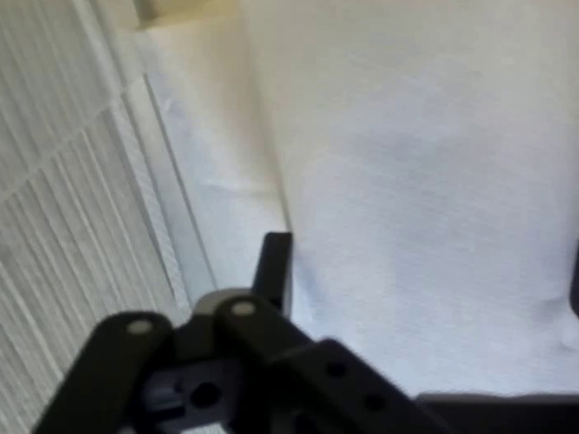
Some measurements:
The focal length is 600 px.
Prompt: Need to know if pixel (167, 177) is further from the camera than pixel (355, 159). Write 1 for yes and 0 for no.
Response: 1

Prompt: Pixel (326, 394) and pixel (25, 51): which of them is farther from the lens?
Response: pixel (25, 51)

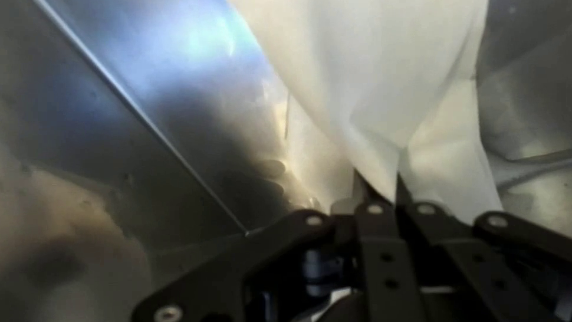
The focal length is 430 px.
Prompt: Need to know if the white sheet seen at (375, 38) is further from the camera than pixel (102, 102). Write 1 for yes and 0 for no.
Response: 0

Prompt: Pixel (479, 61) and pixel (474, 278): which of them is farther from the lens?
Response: pixel (479, 61)

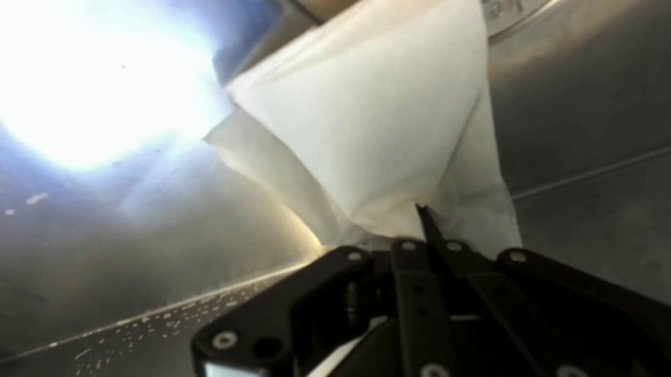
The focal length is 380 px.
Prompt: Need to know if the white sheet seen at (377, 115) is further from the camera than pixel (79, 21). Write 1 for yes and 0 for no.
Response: 1

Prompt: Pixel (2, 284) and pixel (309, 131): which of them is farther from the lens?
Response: pixel (2, 284)

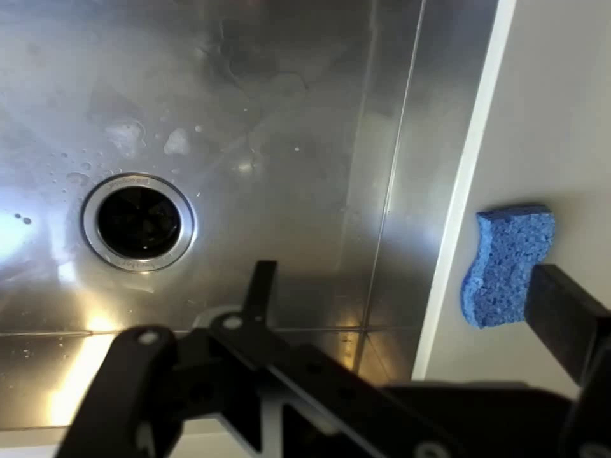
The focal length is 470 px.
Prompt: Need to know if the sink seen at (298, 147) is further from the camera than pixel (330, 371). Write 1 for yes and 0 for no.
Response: 1

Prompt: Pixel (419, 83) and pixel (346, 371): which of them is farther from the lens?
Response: pixel (419, 83)

